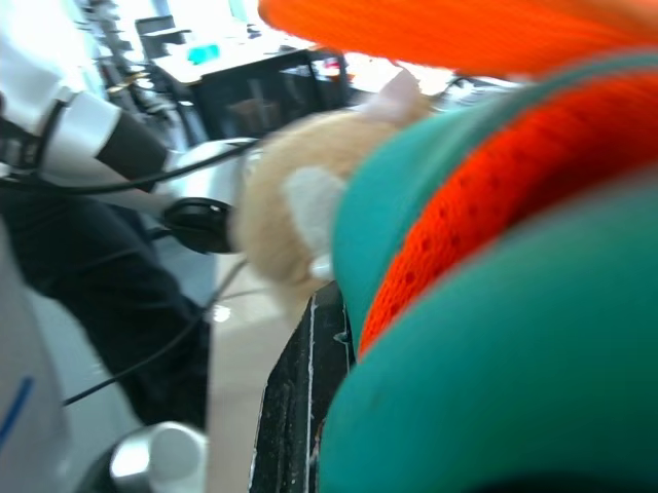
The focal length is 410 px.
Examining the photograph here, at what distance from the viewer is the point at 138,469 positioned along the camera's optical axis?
15.69 inches

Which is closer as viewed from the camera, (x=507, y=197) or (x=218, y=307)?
(x=507, y=197)

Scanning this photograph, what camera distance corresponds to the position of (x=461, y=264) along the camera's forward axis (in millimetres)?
63

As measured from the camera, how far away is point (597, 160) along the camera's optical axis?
62 mm

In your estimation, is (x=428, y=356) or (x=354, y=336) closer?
(x=428, y=356)

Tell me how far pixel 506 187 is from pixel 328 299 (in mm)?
38

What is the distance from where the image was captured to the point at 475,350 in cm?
4.8

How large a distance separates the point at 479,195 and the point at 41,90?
31.1 centimetres

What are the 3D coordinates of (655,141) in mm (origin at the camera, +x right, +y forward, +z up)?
(50, 61, 16)

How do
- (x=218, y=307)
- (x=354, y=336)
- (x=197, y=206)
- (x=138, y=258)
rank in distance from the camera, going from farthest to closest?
1. (x=138, y=258)
2. (x=218, y=307)
3. (x=197, y=206)
4. (x=354, y=336)

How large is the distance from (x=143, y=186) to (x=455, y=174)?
283mm

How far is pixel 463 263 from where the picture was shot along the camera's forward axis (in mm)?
62

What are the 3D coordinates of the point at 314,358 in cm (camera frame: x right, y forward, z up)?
(-0.2, 6.8, -1.9)

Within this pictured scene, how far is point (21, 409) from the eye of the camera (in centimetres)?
23.9

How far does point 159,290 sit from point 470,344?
0.86 metres

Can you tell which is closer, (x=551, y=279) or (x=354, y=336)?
(x=551, y=279)

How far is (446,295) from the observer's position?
0.178 ft

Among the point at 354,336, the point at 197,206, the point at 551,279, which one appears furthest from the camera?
the point at 197,206

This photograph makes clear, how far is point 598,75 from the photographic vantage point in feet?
0.19

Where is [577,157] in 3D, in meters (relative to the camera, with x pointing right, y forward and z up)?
(0.039, 0.062, 0.014)

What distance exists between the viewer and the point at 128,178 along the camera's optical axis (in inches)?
11.80

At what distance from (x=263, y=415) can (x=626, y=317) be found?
53 millimetres

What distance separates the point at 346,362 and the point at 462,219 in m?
0.03
